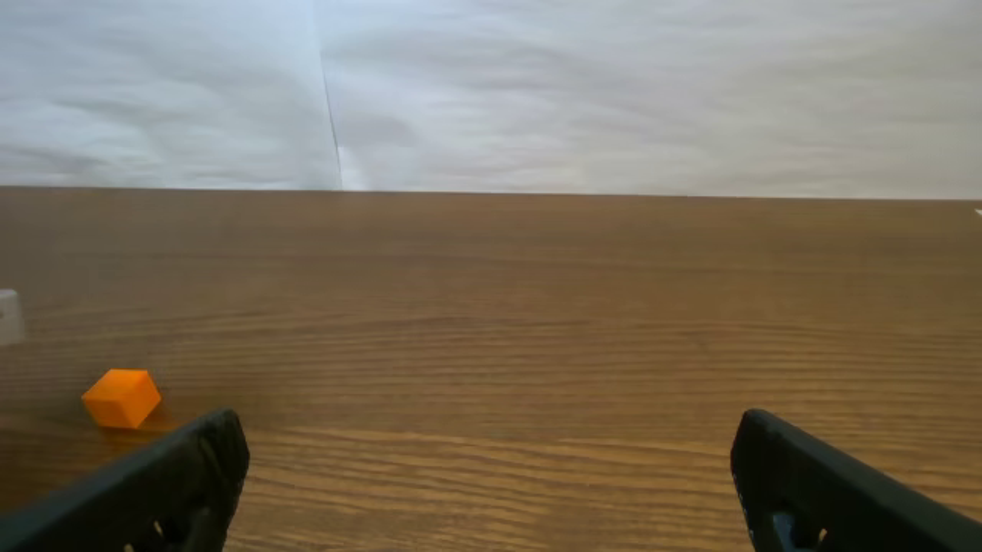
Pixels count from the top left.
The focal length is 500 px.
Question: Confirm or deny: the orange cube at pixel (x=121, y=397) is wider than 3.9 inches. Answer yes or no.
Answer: No

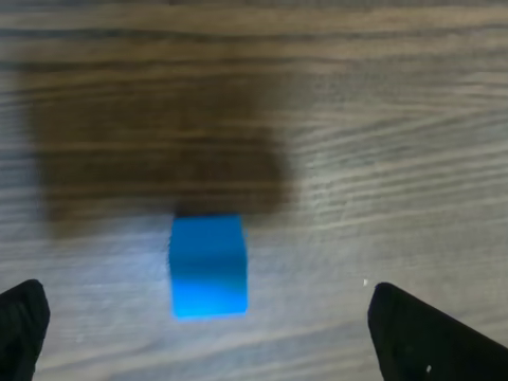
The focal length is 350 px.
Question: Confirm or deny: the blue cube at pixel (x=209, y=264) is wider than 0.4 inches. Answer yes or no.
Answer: Yes

